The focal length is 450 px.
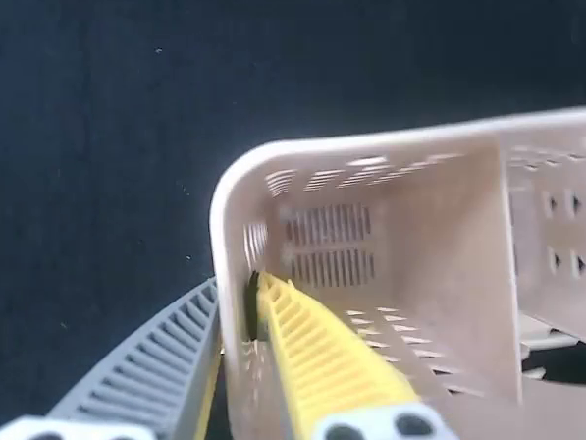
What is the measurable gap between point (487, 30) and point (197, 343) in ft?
0.811

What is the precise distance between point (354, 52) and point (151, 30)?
0.118 meters

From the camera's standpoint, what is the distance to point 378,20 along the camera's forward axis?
0.259 m

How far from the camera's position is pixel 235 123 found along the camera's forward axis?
0.257 m

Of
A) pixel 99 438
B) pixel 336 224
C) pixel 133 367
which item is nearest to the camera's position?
pixel 99 438

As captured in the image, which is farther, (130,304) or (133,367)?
(130,304)

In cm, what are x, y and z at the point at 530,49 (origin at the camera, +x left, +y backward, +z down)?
(-13.5, -25.7, -9.7)

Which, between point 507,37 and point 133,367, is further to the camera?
point 507,37

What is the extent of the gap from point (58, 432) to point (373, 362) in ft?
0.191

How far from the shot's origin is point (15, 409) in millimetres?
249

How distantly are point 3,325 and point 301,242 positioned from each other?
0.580 ft

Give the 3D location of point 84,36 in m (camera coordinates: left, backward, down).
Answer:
(0.121, -0.258, -0.106)

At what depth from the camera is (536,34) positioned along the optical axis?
25.8 cm

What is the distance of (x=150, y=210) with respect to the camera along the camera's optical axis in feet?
0.833

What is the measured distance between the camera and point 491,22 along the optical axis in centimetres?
25.9

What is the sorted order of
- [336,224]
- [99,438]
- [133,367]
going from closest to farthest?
[99,438], [133,367], [336,224]

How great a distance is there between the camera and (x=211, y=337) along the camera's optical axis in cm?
10.6

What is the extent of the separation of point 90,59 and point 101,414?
0.235 m

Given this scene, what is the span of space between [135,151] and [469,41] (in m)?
0.202

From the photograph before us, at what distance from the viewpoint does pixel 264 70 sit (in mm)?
258

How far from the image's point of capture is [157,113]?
0.256m

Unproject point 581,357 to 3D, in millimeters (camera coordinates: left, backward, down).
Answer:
(-160, -252, 76)

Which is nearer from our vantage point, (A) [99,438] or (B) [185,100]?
(A) [99,438]
